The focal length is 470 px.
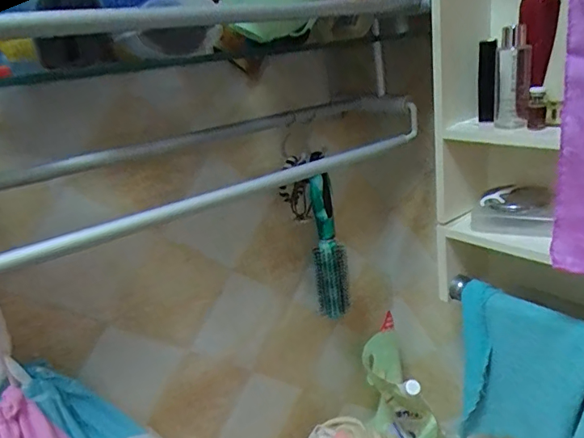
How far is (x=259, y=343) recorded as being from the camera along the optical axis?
59.9cm

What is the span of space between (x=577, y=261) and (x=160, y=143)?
37.8 centimetres

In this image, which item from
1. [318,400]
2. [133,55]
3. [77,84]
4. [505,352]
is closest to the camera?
[77,84]

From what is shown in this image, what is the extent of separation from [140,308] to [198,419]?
0.581ft

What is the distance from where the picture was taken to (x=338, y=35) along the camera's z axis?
18.37 inches

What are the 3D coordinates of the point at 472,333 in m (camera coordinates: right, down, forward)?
(0.211, 0.134, 0.536)

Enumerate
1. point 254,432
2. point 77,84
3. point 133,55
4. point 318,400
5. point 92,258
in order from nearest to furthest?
point 77,84, point 133,55, point 92,258, point 254,432, point 318,400

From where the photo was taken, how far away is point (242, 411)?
62.0 centimetres

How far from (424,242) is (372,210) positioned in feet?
0.313

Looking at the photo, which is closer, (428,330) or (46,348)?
(46,348)

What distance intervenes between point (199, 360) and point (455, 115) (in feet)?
1.322

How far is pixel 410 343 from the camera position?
756mm

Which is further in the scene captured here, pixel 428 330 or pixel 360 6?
pixel 428 330

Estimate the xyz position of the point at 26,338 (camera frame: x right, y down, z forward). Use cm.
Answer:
(-24.6, 11.1, 45.2)

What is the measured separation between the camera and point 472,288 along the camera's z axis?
52.4 centimetres

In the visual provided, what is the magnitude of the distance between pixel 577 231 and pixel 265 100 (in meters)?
0.358

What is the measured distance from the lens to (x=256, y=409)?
2.063 ft

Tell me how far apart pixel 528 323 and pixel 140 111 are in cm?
44.2

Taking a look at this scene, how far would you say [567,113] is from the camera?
0.351 m

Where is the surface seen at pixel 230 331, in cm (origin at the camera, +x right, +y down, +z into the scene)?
(-7.3, 13.5, 56.7)

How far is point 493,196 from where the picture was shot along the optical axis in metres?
0.488

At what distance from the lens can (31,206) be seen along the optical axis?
410 mm

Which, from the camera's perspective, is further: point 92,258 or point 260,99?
point 260,99
